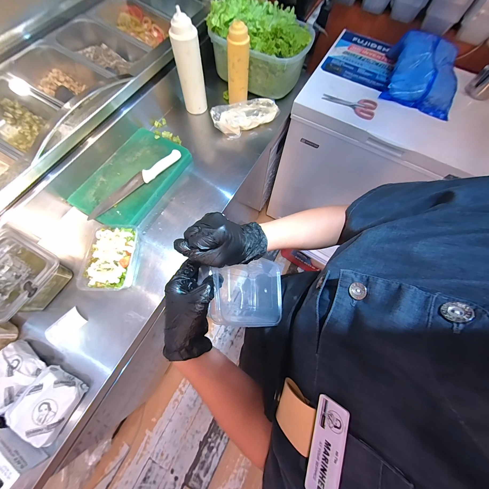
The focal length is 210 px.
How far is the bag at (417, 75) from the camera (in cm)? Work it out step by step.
Opposite edges: (432, 34), (411, 108)
Physical size across the line of sight ~ 26.6 cm
Apparent size = sqrt((432 - 411)**2 + (108 - 34)**2) = 77 px
Depth = focal length * physical size / apparent size = 210 * 26.6 / 77 = 72.5 cm
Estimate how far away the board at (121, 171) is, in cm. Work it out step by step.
Opposite edges: (175, 143), (98, 221)
Physical size across the line of sight ~ 32.7 cm
Apparent size = sqrt((175 - 98)**2 + (221 - 143)**2) = 110 px
Depth = focal length * physical size / apparent size = 210 * 32.7 / 110 = 62.4 cm
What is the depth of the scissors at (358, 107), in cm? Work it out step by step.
Opposite edges: (322, 95), (374, 112)
Physical size across the line of sight ~ 18.9 cm
Apparent size = sqrt((374 - 322)**2 + (112 - 95)**2) = 55 px
Depth = focal length * physical size / apparent size = 210 * 18.9 / 55 = 72.2 cm
